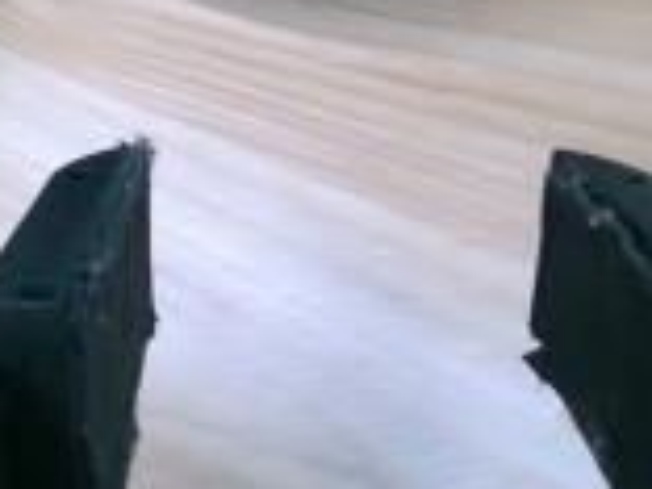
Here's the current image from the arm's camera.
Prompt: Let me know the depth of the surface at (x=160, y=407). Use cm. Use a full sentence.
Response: The depth of the surface at (x=160, y=407) is 15.1 centimeters.

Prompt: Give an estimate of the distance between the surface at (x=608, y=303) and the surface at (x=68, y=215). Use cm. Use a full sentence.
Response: The surface at (x=608, y=303) and the surface at (x=68, y=215) are 5.3 centimeters apart.

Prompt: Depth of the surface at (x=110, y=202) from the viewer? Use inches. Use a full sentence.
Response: The distance from the camera to the surface at (x=110, y=202) is 3.5 inches.

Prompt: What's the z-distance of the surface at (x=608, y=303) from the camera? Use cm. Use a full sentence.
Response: The surface at (x=608, y=303) sits 9.0 centimeters from the camera.

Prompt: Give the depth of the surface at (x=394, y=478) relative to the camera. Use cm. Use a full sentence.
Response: The z-distance from the camera to the surface at (x=394, y=478) is 14.8 centimeters.

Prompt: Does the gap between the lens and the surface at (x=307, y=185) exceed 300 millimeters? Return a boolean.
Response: false

